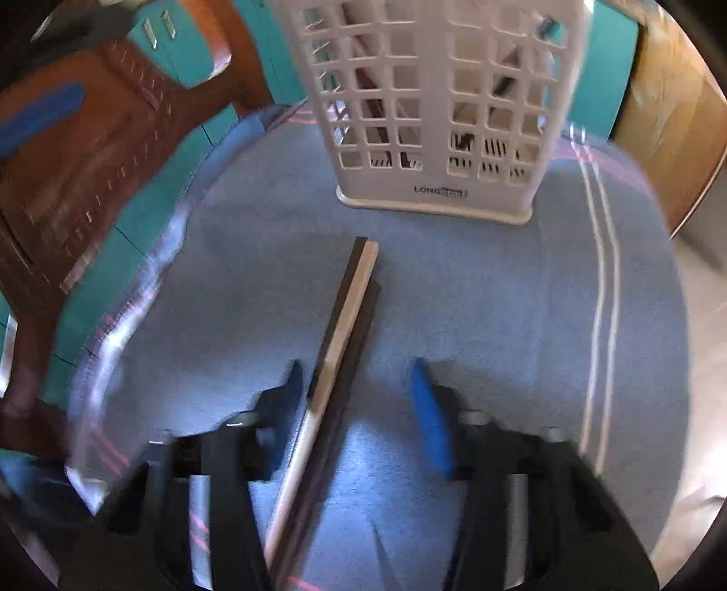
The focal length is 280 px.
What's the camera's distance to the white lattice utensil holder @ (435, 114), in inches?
4.5 inches

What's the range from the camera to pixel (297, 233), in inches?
6.7 inches

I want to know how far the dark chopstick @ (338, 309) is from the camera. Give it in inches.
5.4 inches

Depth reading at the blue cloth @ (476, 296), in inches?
5.2 inches

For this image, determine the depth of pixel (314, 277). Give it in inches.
6.1 inches

